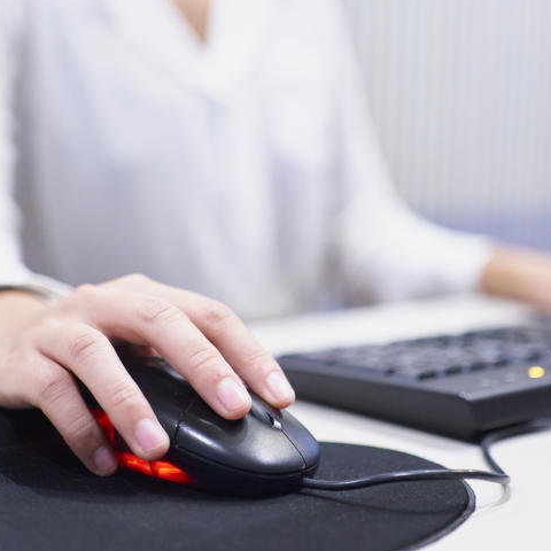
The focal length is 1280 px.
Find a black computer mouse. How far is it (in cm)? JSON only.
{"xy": [215, 437], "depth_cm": 50.3}
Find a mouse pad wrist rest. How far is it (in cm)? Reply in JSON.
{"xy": [147, 517], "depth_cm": 48.3}
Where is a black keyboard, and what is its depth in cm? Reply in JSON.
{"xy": [530, 366], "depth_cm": 65.9}
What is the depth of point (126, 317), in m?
0.56
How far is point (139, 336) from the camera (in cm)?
55.6
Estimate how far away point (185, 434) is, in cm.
50.7
